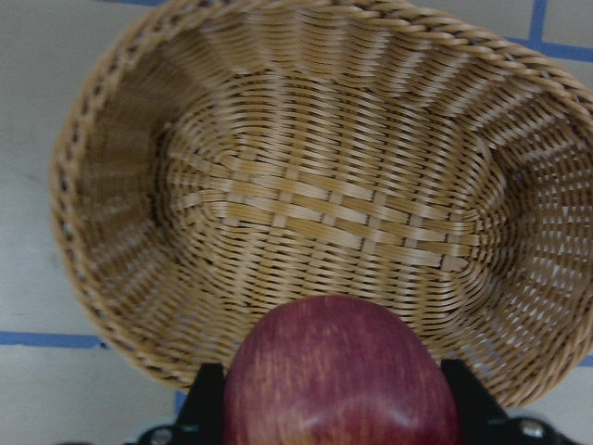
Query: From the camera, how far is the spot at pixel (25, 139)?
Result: 25.9 centimeters.
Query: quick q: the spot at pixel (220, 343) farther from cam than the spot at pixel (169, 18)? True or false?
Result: True.
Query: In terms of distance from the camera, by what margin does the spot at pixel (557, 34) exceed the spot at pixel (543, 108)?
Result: 5.7 centimeters.
